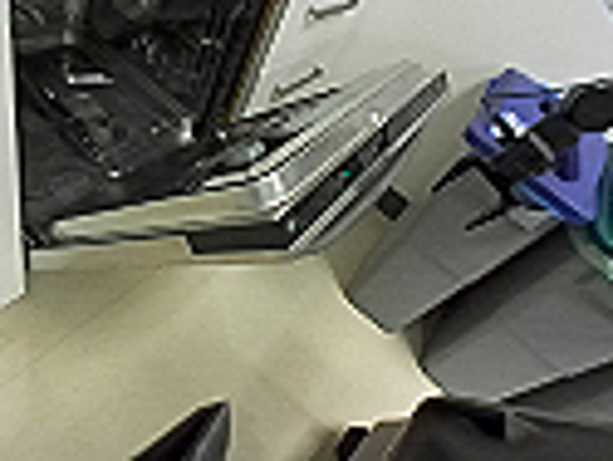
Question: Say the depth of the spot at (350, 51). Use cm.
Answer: Somewhere near 147.1 centimeters.

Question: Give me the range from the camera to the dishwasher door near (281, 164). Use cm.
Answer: Around 45.9 centimeters.

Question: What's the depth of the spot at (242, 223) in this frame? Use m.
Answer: Roughly 0.477 meters from the viewpoint.

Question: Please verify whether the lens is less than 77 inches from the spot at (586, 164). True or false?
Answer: true

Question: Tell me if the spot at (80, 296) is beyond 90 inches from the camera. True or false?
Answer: false

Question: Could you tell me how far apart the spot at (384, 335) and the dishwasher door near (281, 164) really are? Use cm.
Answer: 102.0 centimeters

